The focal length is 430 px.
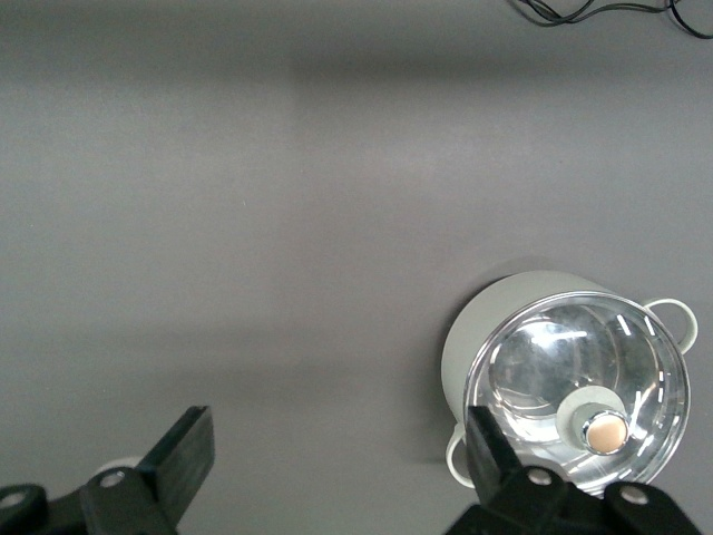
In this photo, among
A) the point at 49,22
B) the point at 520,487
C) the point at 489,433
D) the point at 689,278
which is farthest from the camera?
the point at 689,278

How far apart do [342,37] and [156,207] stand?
316 millimetres

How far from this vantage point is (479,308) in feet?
1.691

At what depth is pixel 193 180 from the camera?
0.545 meters

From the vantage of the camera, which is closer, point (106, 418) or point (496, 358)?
point (496, 358)

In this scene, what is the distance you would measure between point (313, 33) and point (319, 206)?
0.686 feet

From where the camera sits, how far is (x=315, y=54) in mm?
525

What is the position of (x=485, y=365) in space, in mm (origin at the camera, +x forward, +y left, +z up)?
(459, -134, -102)

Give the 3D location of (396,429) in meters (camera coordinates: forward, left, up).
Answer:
(0.597, -0.051, -0.223)

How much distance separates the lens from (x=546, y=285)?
0.476 metres

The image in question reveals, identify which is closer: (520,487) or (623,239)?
(520,487)

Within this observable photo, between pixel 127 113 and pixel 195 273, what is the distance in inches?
8.49

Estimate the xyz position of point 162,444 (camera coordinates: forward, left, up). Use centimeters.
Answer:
(12.3, 5.7, -5.0)

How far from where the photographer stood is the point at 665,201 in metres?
0.556

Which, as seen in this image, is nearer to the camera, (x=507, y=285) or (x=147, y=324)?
(x=507, y=285)

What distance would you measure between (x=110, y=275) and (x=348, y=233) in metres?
0.316

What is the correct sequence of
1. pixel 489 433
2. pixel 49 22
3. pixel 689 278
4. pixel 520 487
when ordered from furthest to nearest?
pixel 689 278 → pixel 49 22 → pixel 489 433 → pixel 520 487

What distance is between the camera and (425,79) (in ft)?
1.743

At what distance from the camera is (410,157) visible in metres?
0.544

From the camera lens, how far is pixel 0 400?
583 millimetres

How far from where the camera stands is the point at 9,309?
0.565 metres

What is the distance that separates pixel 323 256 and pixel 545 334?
297 millimetres

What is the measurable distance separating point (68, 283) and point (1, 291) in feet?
0.291
